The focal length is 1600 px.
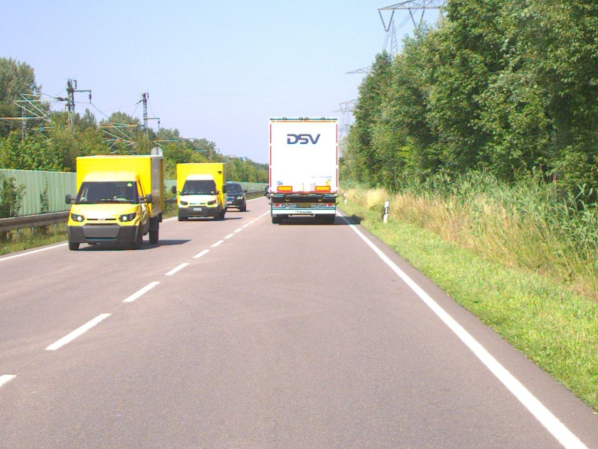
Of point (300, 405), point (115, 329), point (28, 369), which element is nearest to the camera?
point (300, 405)

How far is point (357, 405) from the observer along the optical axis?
1103 cm

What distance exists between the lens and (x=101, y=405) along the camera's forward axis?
11040mm

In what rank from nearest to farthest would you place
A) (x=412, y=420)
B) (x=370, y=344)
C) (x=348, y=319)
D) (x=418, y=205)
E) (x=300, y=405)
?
(x=412, y=420), (x=300, y=405), (x=370, y=344), (x=348, y=319), (x=418, y=205)

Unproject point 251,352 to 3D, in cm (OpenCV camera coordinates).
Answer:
(-43, 115, 1458)

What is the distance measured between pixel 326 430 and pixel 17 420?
2028mm

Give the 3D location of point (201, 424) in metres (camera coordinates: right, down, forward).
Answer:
(-0.62, 1.26, 10.20)

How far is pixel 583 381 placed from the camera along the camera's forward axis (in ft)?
39.1

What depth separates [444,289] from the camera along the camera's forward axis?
906 inches

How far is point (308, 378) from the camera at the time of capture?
1258 cm

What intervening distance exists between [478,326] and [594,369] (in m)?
4.51

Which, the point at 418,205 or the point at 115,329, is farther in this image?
the point at 418,205

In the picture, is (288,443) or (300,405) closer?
(288,443)

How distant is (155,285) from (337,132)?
3514cm

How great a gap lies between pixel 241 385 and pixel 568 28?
22978 mm

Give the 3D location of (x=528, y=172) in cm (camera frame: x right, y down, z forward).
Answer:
(666, -148, 4623)

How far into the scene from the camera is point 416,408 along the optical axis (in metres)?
10.9

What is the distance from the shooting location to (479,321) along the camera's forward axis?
17679 millimetres

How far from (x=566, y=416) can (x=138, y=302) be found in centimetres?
1066

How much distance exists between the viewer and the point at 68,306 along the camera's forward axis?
19.5 meters

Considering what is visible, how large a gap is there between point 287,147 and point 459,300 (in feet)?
124

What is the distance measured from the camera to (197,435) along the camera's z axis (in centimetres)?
975
